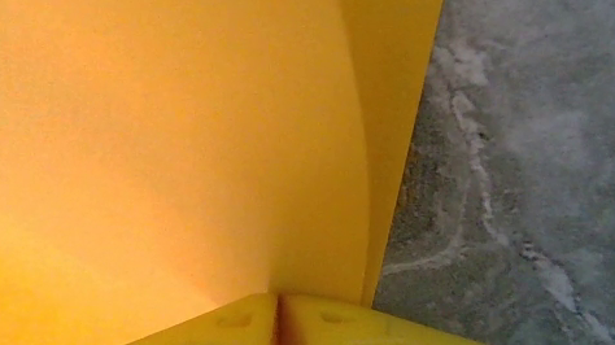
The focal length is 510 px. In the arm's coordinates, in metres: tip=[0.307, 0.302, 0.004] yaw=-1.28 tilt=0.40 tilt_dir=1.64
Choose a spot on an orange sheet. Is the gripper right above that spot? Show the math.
Orange sheet: pixel (178, 8)
Going straight down, the gripper lands at: (296, 314)
Error right in the picture ≈ -0.016 m
Error up in the picture ≈ 0.056 m
Picture right, in the arm's axes = (cos(yaw), sin(yaw)) = (cos(-1.28), sin(-1.28)) = (0.287, -0.958)
Picture up, in the arm's axes = (-sin(yaw), cos(yaw)) = (0.958, 0.287)
Move = error right × picture right + error up × picture up = -0.016 × (0.287, -0.958) + 0.056 × (0.958, 0.287) = (0.049, 0.031) m
Target = tip + move = (0.307, 0.302) + (0.049, 0.031) = (0.356, 0.333) m
Length of the move = √(0.049² + 0.031²) = 0.058 m
Lined up (within 0.02 m)? 0.058 ≥ 0.02, so no
